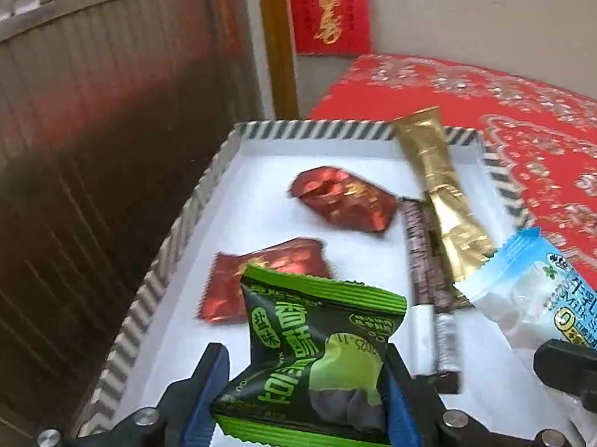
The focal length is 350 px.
* **the red foil packet at [351, 202] width across:** 38 mm
* **object length the red foil packet at [351, 202]:** 72 mm
* **closer: the red foil packet at [351, 202] or the gold packet at [467, 248]:** the gold packet
* **spatial distance the red foil packet at [351, 202] to the green snack packet at [308, 390]:** 159 mm
* **the green snack packet at [308, 390] range from camera:** 92 mm
